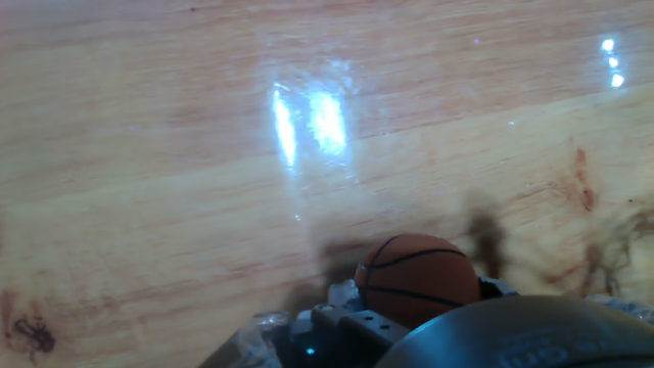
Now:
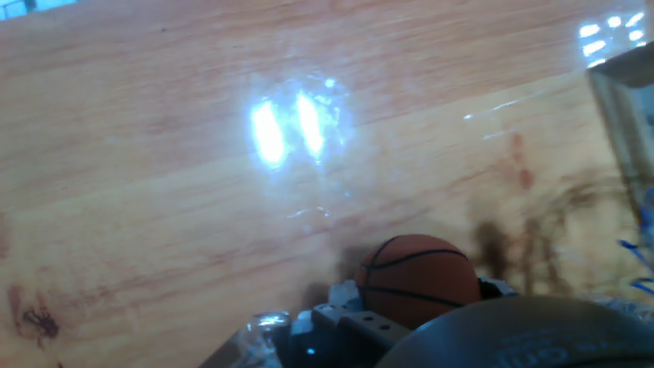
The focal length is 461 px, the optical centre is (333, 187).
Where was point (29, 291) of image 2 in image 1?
[23, 298]
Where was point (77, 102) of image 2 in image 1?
[90, 86]
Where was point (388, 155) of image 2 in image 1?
[436, 165]
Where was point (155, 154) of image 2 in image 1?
[175, 150]
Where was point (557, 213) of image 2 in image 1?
[621, 239]
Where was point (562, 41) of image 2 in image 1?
[635, 50]
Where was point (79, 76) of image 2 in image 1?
[94, 56]
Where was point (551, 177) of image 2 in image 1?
[616, 199]
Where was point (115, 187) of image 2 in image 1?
[128, 184]
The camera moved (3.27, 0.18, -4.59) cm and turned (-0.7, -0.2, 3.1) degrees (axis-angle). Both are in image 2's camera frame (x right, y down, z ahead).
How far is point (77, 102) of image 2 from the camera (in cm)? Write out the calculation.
In image 1: (90, 86)
Lens distortion: small
Without the rotation = (90, 86) rotated by (0.7, 0.2, -3.1) degrees = (86, 94)
Parallax in x = 86 − 77 = 9 px, too small to triangulate
Depth ≈ 40.5 cm
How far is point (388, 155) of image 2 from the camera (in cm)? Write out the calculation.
In image 1: (436, 165)
Lens distortion: small
Without the rotation = (436, 165) rotated by (0.7, 0.2, -3.1) degrees = (436, 154)
Parallax in x = 436 − 388 = 48 px
Pixels from centre = 436 − 333 = 103 px
Depth = (focal length × move right − pixels from centre × move ahead) ÷ parallax = (461 × 3.27 − 103 × (-4.59)) ÷ 48 = (1507.47 − (-472.77)) ÷ 48 = 1980.24 ÷ 48 = 41.3 cm
